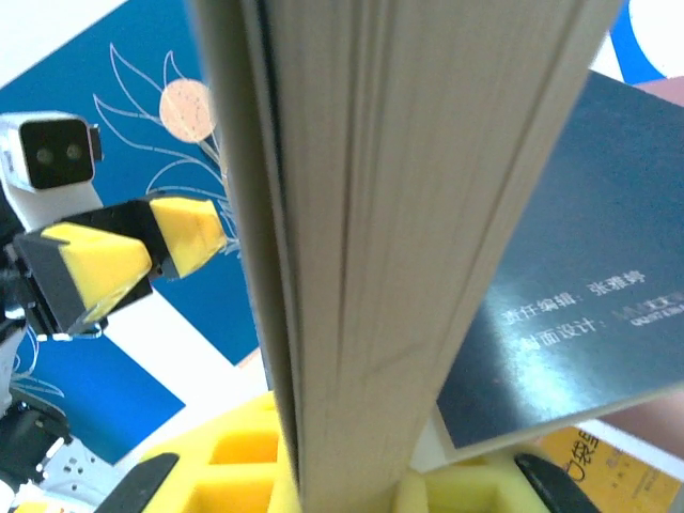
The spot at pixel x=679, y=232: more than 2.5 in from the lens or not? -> yes
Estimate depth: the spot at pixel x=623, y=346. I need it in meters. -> About 0.069 m from the camera.
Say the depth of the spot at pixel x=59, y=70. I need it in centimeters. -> 64.8 cm.
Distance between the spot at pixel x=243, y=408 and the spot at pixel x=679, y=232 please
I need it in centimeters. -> It comes to 9.7 cm.
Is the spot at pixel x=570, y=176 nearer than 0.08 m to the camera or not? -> no
